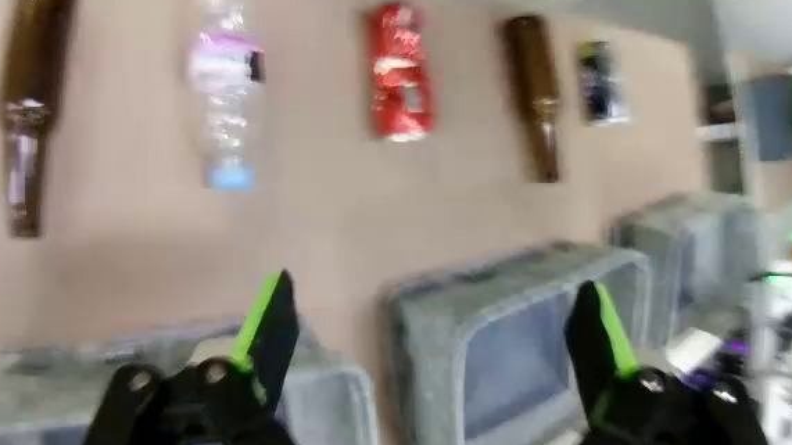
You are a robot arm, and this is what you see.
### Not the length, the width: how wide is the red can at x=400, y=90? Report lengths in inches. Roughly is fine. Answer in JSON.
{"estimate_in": 2}

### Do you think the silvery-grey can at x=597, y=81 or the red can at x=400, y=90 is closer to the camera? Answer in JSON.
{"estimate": "red can"}

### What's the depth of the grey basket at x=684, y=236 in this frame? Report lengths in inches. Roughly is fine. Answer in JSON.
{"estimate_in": 22}

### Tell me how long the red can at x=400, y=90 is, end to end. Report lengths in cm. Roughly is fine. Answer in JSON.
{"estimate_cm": 13}

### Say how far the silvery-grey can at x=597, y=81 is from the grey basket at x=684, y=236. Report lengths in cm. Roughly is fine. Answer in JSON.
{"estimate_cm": 23}

